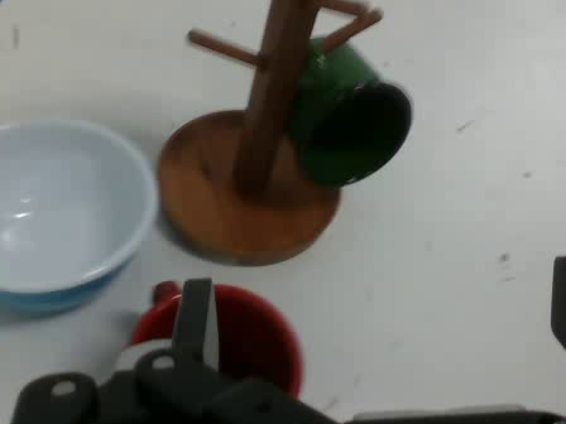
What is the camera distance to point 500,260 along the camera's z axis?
61.7 centimetres

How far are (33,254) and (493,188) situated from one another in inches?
15.10

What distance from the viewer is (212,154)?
24.06 inches

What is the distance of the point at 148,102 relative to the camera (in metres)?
0.657

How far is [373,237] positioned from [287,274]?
8.2 cm

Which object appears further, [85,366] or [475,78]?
[475,78]

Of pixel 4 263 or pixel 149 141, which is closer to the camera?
pixel 4 263

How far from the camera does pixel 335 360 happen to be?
0.531m

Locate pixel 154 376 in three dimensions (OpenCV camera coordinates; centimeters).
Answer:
(-2.2, 2.8, 13.2)

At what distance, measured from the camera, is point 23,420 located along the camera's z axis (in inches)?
4.70

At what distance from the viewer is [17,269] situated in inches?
20.29

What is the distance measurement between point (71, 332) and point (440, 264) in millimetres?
283

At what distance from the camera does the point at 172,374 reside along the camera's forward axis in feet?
0.432

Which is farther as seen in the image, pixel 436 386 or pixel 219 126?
pixel 219 126

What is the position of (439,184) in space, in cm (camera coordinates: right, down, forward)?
(13.3, -2.3, 65.9)

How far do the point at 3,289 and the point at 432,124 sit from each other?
0.414m

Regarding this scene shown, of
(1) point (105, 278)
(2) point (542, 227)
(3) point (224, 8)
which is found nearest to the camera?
(1) point (105, 278)

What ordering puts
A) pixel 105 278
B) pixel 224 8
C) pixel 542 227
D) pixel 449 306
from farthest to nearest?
1. pixel 224 8
2. pixel 542 227
3. pixel 449 306
4. pixel 105 278

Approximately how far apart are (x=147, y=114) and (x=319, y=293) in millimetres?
219

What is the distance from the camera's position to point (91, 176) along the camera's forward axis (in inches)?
21.39

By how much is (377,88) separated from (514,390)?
0.231m

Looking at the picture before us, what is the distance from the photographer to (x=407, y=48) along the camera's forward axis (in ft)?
2.526

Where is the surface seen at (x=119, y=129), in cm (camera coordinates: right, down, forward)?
(-13.6, -6.9, 63.1)
